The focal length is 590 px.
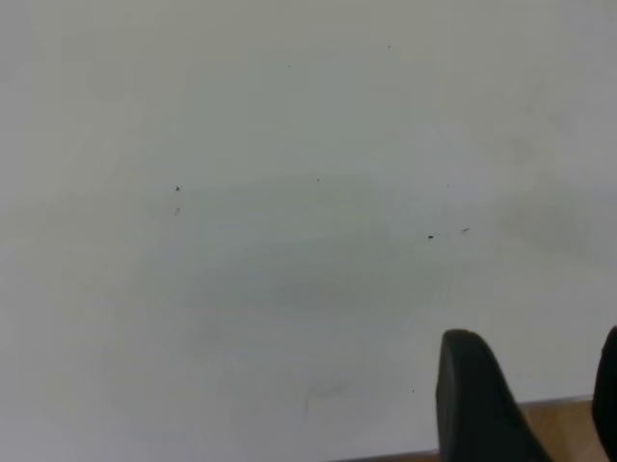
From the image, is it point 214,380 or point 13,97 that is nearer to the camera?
point 214,380

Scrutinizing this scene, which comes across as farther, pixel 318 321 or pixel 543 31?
pixel 543 31

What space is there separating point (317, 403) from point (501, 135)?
27.8 cm

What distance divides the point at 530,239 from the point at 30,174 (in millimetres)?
414

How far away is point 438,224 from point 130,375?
26.1 cm

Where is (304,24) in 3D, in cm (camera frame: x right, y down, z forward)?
(-1.1, -20.6, 57.2)

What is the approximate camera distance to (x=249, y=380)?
0.42 metres

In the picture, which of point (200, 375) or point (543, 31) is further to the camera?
point (543, 31)

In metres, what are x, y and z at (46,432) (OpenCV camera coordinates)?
(-0.185, 0.134, 0.411)

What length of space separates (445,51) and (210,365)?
0.35 metres

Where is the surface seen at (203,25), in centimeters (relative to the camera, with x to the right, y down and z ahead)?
(-10.7, -20.6, 57.3)

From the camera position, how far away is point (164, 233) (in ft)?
1.56

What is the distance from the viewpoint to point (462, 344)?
0.378 feet

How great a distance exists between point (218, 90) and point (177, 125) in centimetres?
5.1

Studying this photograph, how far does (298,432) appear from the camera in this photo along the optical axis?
1.336 feet

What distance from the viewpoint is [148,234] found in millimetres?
475

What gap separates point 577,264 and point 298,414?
0.24m

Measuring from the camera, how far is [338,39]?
56.3 centimetres

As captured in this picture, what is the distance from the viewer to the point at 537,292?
450 mm

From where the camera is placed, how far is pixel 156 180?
497mm

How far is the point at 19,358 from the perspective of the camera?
433 millimetres
